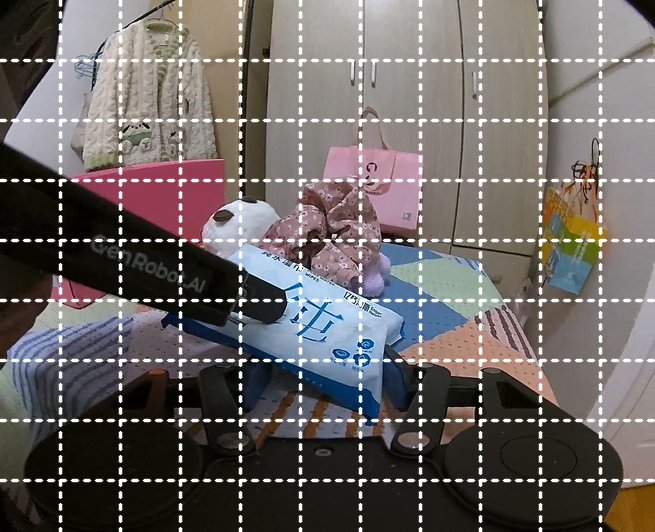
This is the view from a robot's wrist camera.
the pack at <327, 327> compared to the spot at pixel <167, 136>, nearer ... The pack at <327, 327>
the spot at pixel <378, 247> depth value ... 23.4 cm
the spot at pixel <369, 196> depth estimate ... 89.6 cm
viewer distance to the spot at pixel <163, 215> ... 30.1 cm
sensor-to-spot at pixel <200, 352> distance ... 17.2 cm
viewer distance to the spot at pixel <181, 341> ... 18.1 cm
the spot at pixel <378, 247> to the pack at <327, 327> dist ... 11.7 cm
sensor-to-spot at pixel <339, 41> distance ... 82.2 cm
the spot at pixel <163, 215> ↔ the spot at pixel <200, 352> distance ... 20.2 cm
